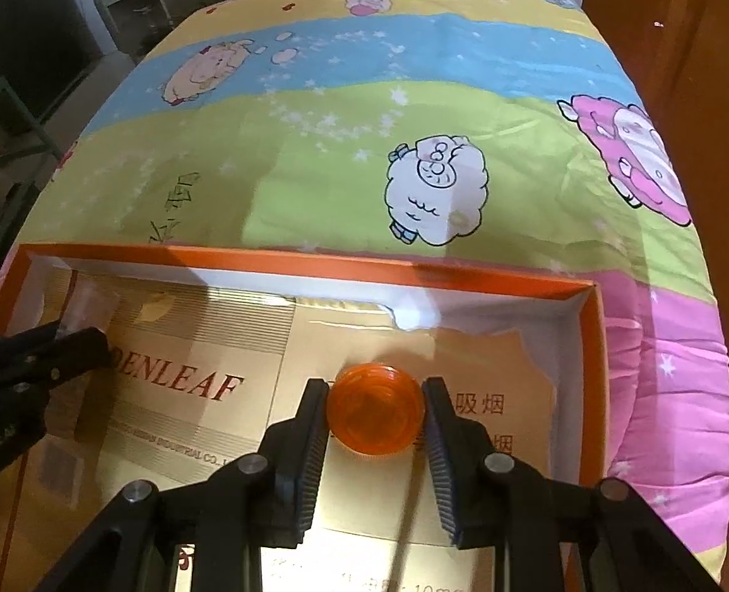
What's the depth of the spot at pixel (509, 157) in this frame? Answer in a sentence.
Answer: The spot at pixel (509, 157) sits about 18.2 centimetres away.
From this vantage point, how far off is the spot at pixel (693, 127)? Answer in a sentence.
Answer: It's roughly 27.2 centimetres from the lens.
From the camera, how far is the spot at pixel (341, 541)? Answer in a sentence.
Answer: The camera is 11.5 centimetres from the spot at pixel (341, 541).
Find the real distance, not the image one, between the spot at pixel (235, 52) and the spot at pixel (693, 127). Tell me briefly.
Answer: Just about 47.3 centimetres.
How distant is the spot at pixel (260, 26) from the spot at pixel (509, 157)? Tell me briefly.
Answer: 29.6 centimetres
